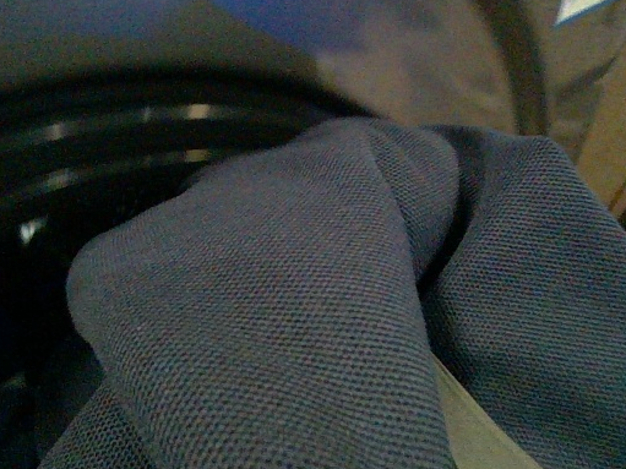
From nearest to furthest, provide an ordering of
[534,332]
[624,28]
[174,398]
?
[174,398]
[534,332]
[624,28]

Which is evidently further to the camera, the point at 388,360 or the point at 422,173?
the point at 422,173

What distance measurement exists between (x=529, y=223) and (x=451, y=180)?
18 millimetres

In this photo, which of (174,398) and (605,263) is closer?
(174,398)

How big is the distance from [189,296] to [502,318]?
0.06 m

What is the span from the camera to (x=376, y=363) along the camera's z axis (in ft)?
0.21

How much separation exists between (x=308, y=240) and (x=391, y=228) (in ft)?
0.06

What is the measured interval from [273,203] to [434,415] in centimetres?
4.1

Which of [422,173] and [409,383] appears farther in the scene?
[422,173]

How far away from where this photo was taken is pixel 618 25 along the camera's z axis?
0.24 meters

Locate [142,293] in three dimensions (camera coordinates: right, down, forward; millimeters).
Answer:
(-26, 9, 72)

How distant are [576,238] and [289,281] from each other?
0.06m

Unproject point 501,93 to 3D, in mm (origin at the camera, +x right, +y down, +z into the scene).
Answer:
(94, -70, 246)

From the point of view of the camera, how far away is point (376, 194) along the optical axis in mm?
88

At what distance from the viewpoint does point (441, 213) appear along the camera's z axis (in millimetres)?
100

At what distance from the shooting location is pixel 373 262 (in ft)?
0.24

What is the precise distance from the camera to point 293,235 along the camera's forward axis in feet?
0.24

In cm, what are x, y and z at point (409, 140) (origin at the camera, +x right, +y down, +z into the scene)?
(2.1, -2.1, 10.9)

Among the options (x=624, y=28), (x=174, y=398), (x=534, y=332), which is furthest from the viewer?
(x=624, y=28)

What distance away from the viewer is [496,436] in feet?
0.22

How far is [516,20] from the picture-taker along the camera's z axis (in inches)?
8.32

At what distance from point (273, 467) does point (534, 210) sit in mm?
71

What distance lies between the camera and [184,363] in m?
0.06
